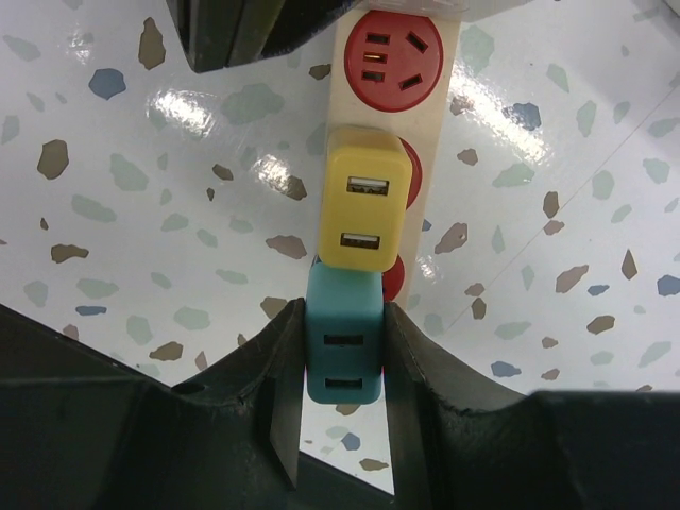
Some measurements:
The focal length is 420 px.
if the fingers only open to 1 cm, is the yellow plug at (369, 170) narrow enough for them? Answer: no
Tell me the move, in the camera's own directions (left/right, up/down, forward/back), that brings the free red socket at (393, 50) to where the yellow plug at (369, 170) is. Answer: left 1.0 cm, then down 5.0 cm, then back 2.8 cm
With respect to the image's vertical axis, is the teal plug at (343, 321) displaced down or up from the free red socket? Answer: down
